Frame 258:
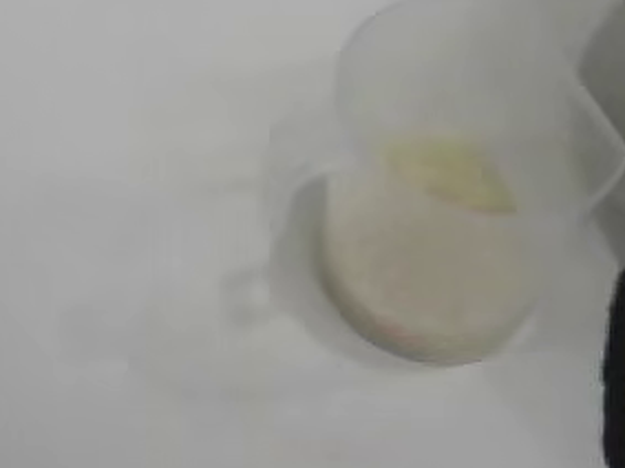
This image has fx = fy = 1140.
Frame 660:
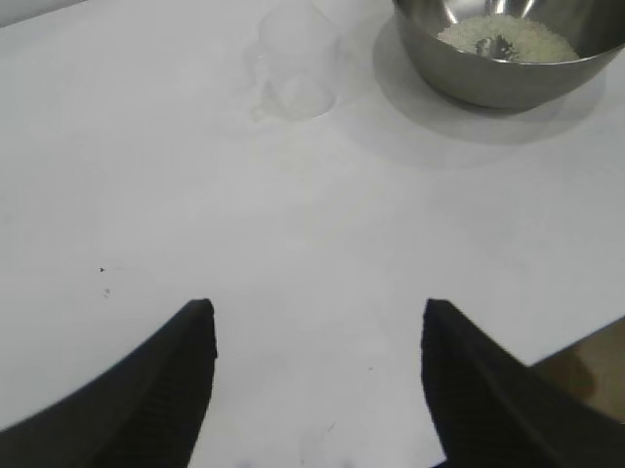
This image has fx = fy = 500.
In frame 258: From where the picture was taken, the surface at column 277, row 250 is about 32.0 centimeters away.
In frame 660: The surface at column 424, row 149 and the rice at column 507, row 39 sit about 16.1 centimeters from each other.
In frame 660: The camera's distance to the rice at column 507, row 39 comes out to 49.2 centimeters.
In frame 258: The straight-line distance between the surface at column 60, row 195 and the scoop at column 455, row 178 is 11.0 centimeters.
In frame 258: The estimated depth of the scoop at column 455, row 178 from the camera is 30.9 centimeters.
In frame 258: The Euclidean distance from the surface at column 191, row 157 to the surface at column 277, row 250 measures 4.0 centimeters.
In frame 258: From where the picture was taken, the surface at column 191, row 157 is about 33.3 centimeters away.
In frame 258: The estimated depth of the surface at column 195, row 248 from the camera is 31.7 centimeters.
